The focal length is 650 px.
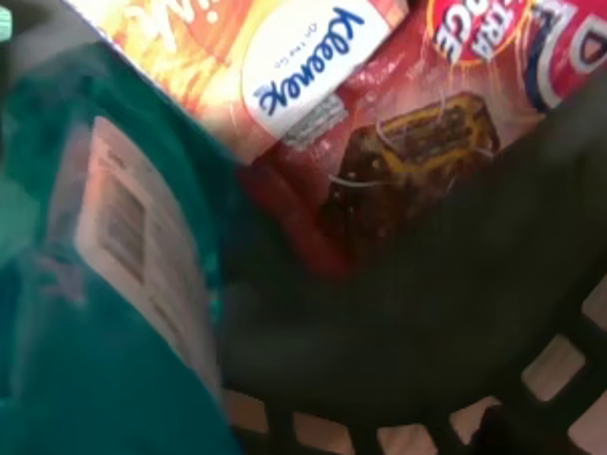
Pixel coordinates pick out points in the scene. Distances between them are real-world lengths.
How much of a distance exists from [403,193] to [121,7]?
92 mm

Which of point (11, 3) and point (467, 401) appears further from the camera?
point (467, 401)

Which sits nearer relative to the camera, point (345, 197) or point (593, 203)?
point (345, 197)

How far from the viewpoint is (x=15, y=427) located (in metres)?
0.055

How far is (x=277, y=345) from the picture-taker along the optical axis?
0.212 meters

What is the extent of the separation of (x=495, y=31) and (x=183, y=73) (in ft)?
0.268

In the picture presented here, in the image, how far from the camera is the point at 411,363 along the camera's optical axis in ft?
0.741

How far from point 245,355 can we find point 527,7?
128 millimetres

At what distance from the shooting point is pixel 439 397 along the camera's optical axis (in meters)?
0.233

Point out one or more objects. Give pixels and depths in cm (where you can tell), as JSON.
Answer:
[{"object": "white barcode label", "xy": [135, 233]}, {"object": "teal packet", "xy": [77, 393], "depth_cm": 6.2}, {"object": "red chocolate bar wrapper", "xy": [545, 1], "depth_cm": 17.3}]

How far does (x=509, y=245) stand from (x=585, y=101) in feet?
0.154

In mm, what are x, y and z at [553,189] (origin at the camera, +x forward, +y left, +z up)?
(208, -73, 12)

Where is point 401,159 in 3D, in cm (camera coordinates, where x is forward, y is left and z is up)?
(18.1, -2.5, 1.8)

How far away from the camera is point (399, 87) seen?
172 millimetres

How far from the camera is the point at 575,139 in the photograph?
20.2cm

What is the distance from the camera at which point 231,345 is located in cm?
20.9

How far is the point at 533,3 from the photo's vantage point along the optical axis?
0.566 feet

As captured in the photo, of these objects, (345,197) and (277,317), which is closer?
(345,197)
